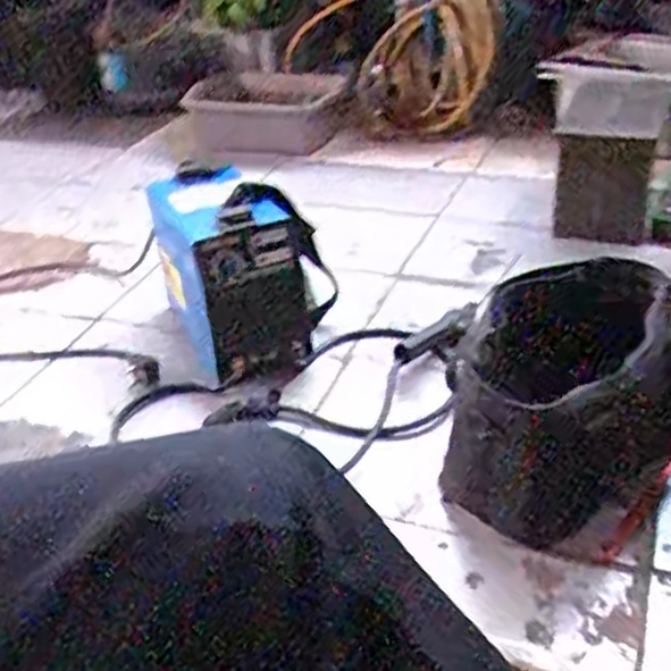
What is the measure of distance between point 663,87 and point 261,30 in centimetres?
93.9

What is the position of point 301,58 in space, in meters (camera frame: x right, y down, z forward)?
(-0.076, -0.615, 1.909)

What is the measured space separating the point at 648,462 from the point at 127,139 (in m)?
1.549

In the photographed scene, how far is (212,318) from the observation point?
1043mm

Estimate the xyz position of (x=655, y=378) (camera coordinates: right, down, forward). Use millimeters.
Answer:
(326, 44, 884)

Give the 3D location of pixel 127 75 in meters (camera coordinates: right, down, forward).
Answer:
(-0.498, -0.623, 2.057)

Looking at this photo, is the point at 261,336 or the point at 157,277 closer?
the point at 261,336

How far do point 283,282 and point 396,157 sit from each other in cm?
80.1

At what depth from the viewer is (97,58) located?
6.767 feet

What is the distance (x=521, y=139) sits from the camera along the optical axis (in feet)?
5.406

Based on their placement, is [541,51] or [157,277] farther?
[541,51]

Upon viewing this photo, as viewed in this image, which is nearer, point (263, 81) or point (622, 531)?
point (622, 531)

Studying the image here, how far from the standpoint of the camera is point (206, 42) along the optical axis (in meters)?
1.997

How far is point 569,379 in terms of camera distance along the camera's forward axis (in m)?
0.889

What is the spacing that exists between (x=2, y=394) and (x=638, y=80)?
112.9cm

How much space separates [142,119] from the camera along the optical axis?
2.053 m

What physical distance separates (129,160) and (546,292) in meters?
1.393

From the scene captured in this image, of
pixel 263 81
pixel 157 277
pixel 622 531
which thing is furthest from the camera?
pixel 263 81

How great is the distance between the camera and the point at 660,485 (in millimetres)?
878

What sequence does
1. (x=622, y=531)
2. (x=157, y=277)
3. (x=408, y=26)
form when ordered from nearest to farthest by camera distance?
(x=622, y=531) < (x=157, y=277) < (x=408, y=26)

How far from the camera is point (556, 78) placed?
1.662 metres

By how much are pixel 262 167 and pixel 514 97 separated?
0.560 meters

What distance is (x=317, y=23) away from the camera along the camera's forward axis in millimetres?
1860
